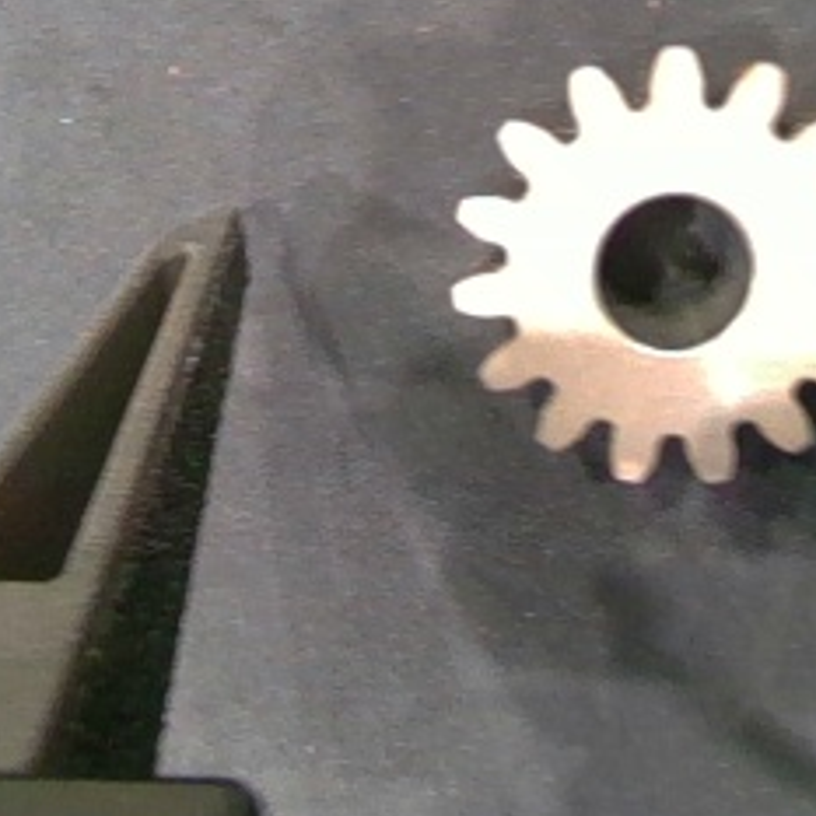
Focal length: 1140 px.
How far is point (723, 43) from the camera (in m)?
0.126
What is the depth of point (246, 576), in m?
0.146
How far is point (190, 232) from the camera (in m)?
0.123
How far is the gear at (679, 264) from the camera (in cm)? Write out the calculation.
Actual span ~ 3.8 cm
Endpoints: (679, 50), (679, 439)
Span in pixels = 439 - 50 = 389 px
Depth = focal length * actual span / span in pixels = 1140 * 3.8 / 389 = 11.1 cm
